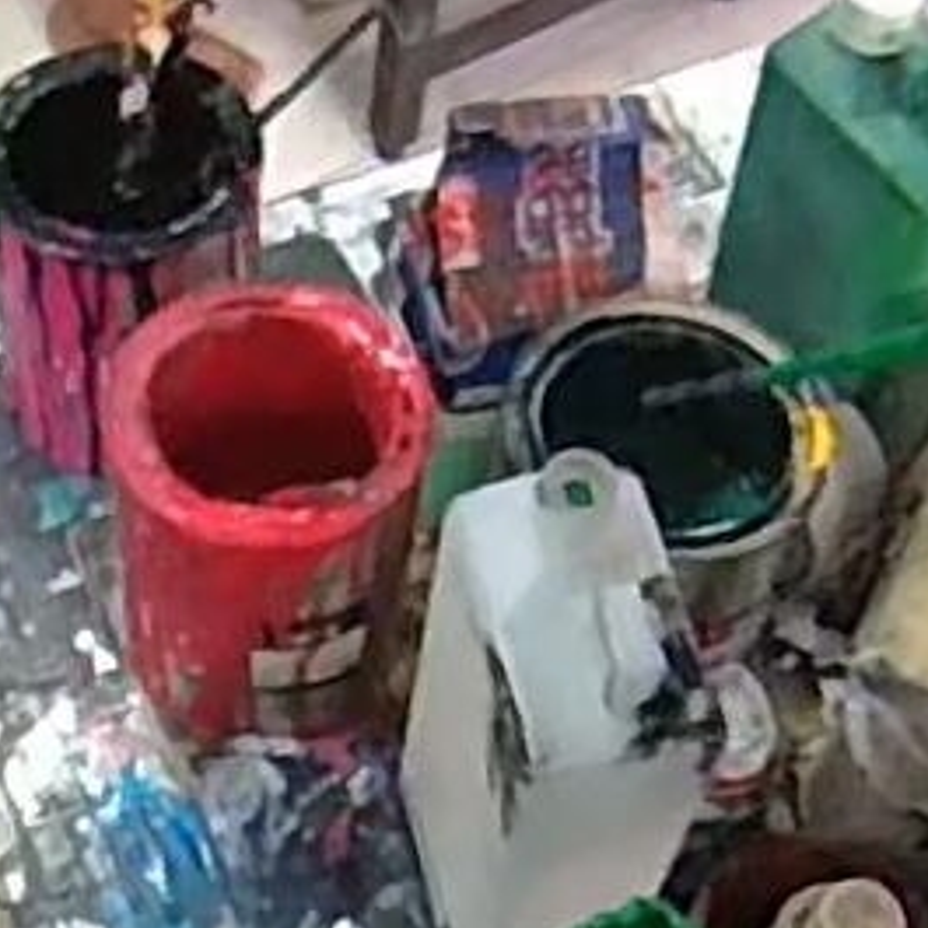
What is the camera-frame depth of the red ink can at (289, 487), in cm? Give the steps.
Opposite edges: (269, 282), (269, 737)
Real span parallel to the image plane ~ 16.8 cm
Apparent span = 737 - 282 = 455 px
Focal length ~ 1980 px
Distance from the camera = focal length * real span / apparent span = 1980 * 16.8 / 455 = 73.1 cm
